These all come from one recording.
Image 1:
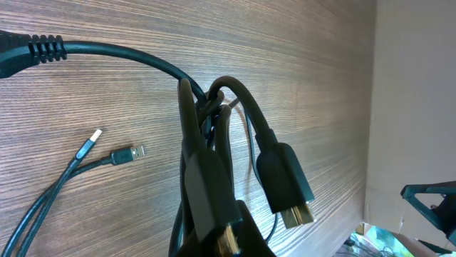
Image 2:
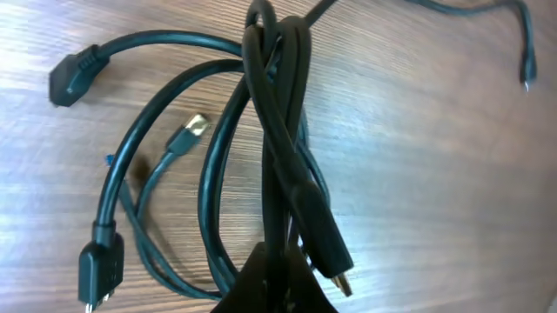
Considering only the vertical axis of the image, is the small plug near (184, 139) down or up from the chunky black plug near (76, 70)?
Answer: down
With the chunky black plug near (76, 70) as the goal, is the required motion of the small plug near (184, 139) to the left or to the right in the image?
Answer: left
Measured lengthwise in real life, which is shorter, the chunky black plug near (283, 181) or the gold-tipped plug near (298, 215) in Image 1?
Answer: gold-tipped plug
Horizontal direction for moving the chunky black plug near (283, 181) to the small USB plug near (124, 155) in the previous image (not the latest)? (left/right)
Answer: left
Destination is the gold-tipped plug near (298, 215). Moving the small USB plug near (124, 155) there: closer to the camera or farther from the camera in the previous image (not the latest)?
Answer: closer
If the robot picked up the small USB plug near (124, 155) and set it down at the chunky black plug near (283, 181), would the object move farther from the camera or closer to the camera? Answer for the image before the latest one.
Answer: closer
